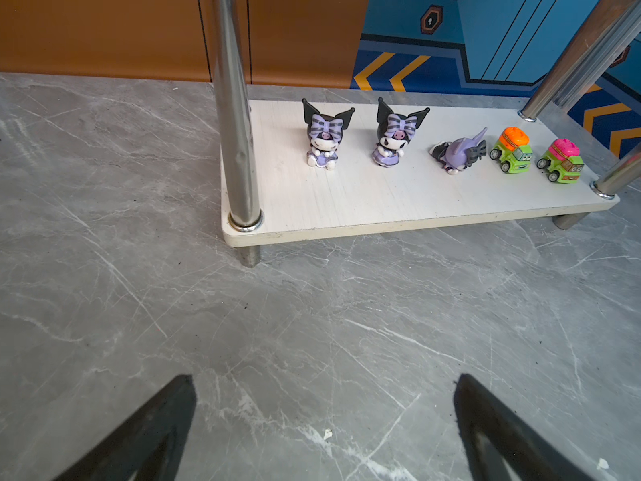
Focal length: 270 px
From the viewpoint of this photo, the chrome legs at (236, 126) is 0.162m away.
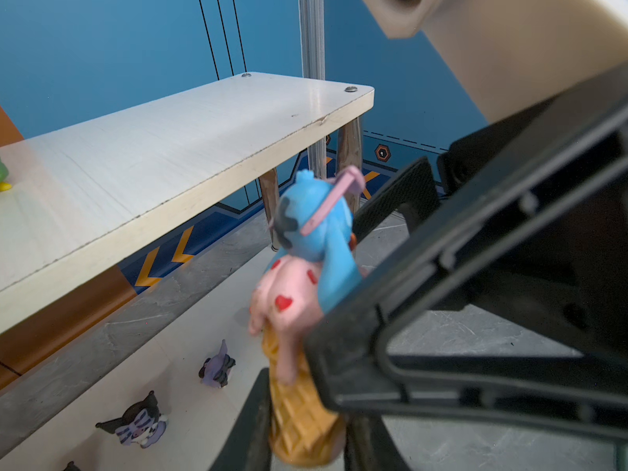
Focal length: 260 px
From the viewpoint of this photo, the waffle cone at (302, 422) is 0.067m away.
